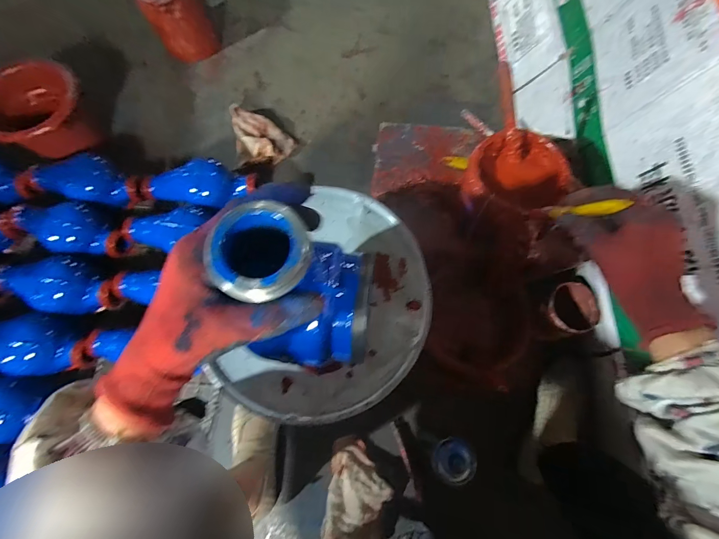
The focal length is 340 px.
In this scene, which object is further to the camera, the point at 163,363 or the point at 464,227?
the point at 464,227

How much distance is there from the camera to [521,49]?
2.853 ft

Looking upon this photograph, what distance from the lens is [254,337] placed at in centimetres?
19.4

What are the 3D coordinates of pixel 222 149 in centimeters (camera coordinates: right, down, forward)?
(-37.8, -33.1, 93.2)

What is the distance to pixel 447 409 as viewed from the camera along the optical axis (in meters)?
0.702

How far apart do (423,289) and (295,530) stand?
55.5 centimetres

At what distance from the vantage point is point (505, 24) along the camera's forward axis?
3.039 ft

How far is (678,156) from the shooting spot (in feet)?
1.638

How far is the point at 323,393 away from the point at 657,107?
662 millimetres

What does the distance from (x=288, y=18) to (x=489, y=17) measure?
612mm

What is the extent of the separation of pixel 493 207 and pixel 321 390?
1.101 ft

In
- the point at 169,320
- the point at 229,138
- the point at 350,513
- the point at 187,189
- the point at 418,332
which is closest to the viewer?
the point at 169,320

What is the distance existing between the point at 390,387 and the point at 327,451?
1.186ft

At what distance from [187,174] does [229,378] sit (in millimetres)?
543

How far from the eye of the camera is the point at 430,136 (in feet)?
2.162

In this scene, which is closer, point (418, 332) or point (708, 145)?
point (418, 332)

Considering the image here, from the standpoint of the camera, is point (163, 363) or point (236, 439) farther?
point (236, 439)

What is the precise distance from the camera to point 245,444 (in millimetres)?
619

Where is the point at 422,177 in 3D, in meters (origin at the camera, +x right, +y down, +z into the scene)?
(0.118, -0.173, 0.634)

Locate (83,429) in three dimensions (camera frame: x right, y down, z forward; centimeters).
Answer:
(-16.6, 9.6, 20.2)

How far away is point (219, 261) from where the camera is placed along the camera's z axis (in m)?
0.182

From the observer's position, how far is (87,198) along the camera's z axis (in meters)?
0.743

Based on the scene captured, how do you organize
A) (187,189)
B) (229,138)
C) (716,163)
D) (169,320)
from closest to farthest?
(169,320)
(716,163)
(187,189)
(229,138)
